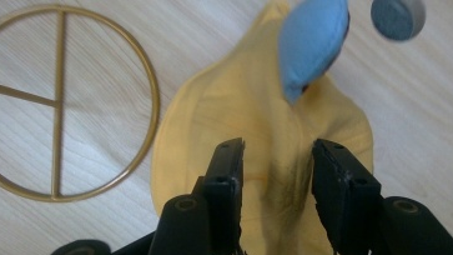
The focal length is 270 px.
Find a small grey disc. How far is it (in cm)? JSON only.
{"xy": [398, 19], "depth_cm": 24.9}
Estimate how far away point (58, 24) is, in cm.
22.2
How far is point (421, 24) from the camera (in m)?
0.240
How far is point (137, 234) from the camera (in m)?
0.227
